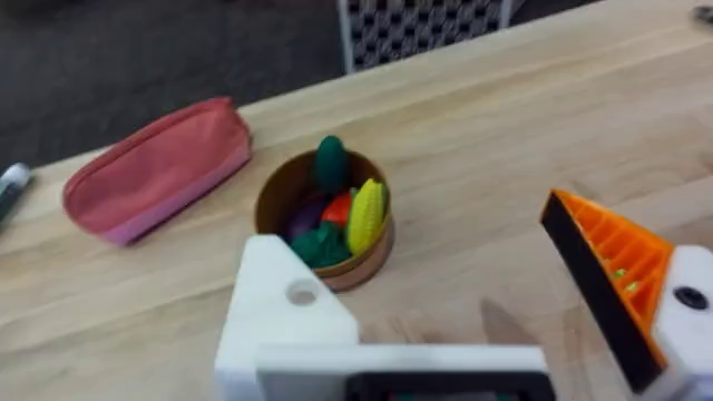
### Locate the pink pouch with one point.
(156, 167)

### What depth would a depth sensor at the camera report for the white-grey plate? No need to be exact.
no white-grey plate in view

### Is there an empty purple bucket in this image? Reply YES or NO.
NO

